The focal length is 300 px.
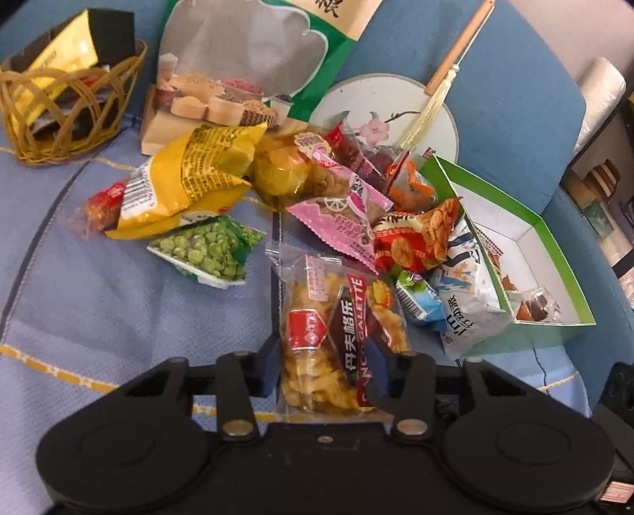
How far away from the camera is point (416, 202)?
0.838ft

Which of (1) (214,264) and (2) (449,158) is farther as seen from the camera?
(2) (449,158)

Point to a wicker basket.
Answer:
(60, 119)

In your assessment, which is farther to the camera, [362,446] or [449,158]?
[449,158]

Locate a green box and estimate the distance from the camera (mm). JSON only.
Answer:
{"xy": [555, 246], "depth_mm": 374}

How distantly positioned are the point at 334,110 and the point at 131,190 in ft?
0.687

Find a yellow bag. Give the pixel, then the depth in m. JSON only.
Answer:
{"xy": [198, 174], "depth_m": 0.136}

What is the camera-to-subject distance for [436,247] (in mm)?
203

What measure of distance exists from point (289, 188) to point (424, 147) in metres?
0.187

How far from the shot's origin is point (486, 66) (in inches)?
10.03

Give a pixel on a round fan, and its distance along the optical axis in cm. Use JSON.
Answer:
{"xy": [396, 103], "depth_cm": 26.3}

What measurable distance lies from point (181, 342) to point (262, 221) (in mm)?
109

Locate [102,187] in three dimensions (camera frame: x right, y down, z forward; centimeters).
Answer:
(-15.7, -5.9, 15.6)

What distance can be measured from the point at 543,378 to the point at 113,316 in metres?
0.416

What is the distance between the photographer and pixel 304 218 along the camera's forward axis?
19.3cm

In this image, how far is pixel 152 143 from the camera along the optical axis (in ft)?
0.609

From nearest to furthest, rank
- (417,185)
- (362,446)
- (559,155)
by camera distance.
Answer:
1. (362,446)
2. (417,185)
3. (559,155)

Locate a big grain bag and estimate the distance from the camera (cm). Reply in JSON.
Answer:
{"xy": [254, 60], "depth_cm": 17.1}

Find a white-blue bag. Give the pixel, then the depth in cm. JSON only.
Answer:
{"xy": [468, 293], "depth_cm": 18.9}

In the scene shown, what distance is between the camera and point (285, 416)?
0.436ft

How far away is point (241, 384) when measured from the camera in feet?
0.256

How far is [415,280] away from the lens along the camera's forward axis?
211 mm

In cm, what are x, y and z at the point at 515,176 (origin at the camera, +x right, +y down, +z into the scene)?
(28.4, -14.3, 36.2)
